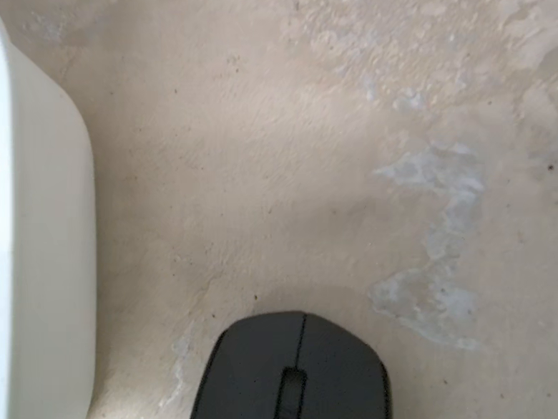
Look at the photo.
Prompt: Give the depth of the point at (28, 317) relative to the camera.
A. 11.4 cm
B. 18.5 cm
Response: A

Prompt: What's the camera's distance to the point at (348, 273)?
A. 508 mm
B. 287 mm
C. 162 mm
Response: C

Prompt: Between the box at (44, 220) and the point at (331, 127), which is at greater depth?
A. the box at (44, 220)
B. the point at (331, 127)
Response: B

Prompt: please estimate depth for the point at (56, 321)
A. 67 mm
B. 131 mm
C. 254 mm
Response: B

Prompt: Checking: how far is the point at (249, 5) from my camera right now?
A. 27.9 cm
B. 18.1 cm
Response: B

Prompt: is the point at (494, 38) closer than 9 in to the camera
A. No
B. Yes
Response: B

